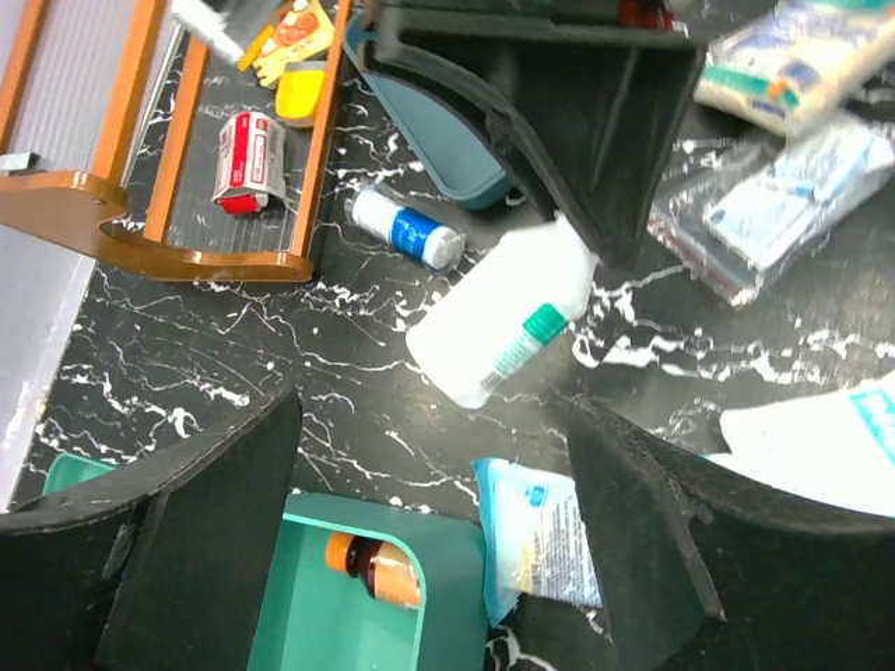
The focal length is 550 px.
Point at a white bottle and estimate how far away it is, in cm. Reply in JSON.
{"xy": [526, 290], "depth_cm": 20.9}
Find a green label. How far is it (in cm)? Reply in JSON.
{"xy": [546, 325], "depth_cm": 21.0}
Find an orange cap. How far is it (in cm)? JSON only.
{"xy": [333, 544], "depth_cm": 34.1}
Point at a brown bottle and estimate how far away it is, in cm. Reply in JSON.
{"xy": [378, 562], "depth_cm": 31.9}
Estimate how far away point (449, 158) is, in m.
0.410
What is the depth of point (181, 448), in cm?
10.3
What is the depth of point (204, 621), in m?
0.092
